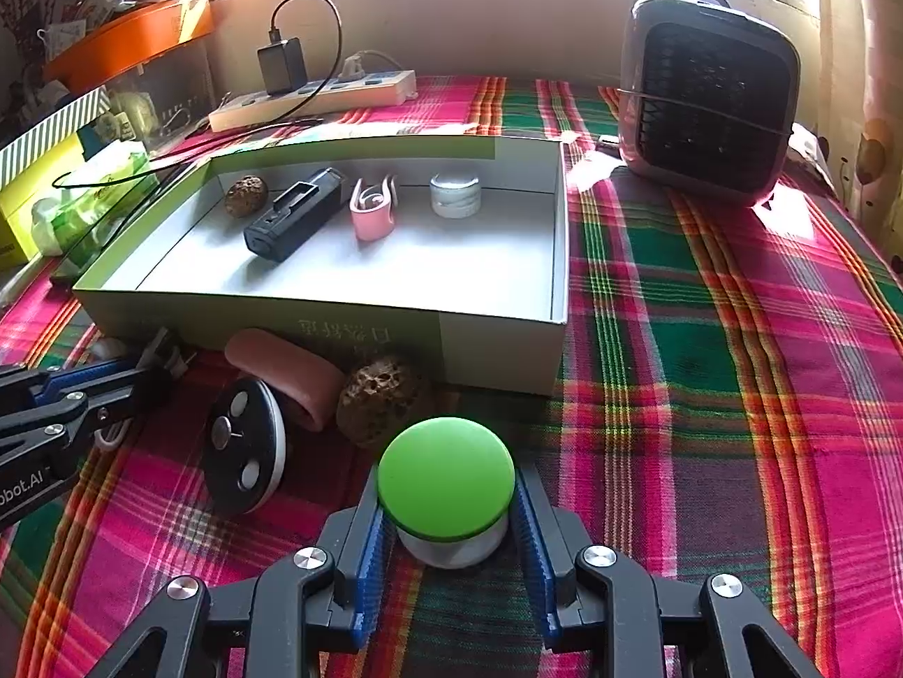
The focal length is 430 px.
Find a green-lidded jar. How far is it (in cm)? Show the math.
Position in the image: (445, 479)
Opposite edges: (392, 522), (512, 459)
Size in the image = sqrt((512 - 392)^2 + (522 - 459)^2) = 136 px
Actual size: about 3.3 cm
Depth = focal length * actual size / size in the image = 430 * 3.3 / 136 = 10.4 cm
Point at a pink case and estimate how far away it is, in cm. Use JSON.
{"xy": [288, 372], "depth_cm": 13.5}
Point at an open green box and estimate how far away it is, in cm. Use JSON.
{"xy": [494, 346], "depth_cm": 13.2}
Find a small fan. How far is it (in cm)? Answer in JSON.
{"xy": [707, 97], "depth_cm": 18.3}
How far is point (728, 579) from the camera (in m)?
0.063
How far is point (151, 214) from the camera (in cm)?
21.0
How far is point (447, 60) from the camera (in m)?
0.471
